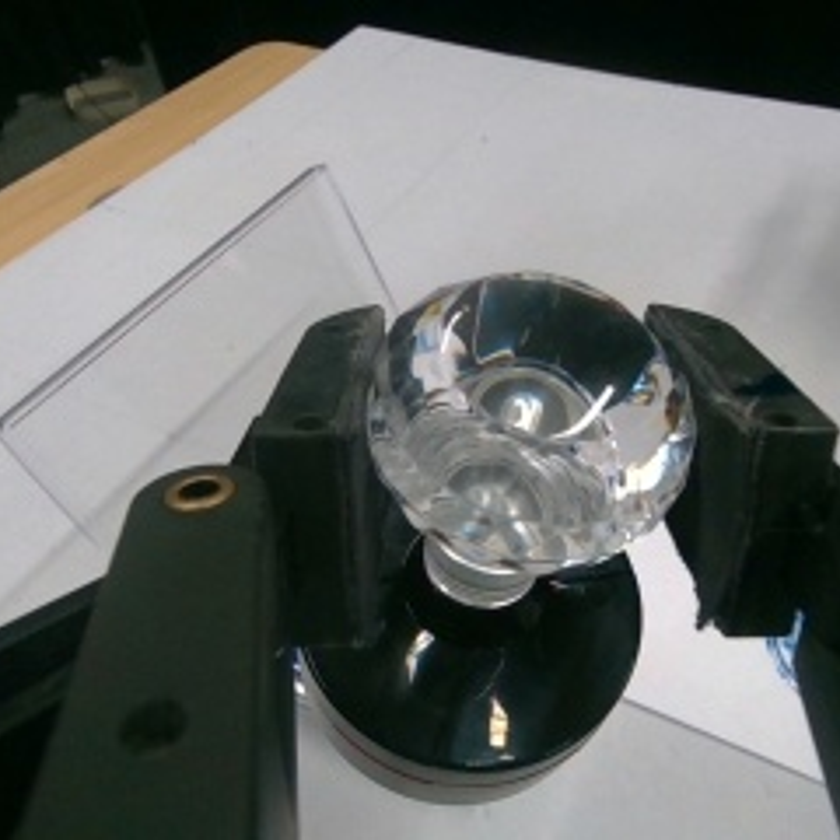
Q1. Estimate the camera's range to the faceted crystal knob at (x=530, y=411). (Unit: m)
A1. 0.096

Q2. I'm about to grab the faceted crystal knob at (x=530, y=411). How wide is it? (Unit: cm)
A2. 3.9

